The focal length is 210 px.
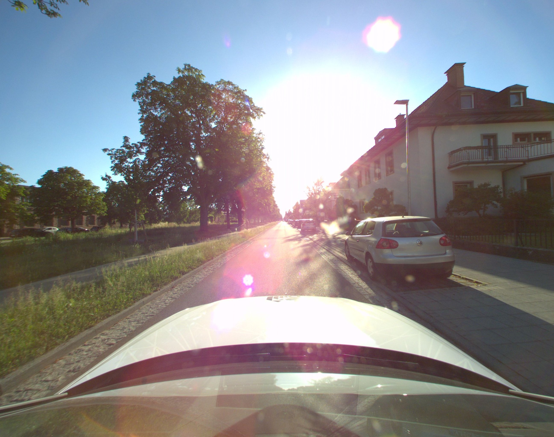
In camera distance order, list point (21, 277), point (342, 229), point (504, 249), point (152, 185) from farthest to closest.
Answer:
point (342, 229), point (152, 185), point (504, 249), point (21, 277)

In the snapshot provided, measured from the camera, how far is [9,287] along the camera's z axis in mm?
4674

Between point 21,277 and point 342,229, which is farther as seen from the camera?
point 342,229

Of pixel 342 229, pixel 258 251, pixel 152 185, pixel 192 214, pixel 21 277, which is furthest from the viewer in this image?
pixel 192 214

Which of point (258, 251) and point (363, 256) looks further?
point (258, 251)

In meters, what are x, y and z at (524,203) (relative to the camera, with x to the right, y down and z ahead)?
(14.00, -0.80, 11.93)

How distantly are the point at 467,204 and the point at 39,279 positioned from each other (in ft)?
60.8

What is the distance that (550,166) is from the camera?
40.4 feet

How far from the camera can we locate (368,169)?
2324 centimetres

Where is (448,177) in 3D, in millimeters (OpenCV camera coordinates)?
(11508, -2723, 14250)

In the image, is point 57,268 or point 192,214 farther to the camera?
point 192,214

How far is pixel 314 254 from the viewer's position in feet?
28.3

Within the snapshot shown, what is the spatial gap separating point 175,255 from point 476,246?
34.1 feet

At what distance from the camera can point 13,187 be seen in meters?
25.6

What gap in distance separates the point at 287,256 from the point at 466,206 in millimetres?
11157

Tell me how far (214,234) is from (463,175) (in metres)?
20.6

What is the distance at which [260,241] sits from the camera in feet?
51.9

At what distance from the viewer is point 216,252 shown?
907cm

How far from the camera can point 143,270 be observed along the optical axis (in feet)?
18.1

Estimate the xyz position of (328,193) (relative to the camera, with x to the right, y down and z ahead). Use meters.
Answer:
(9.89, -4.90, 43.23)

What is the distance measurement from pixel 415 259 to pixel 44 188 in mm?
44639

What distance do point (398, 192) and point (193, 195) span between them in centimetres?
2083

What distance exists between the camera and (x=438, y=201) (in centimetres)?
1426
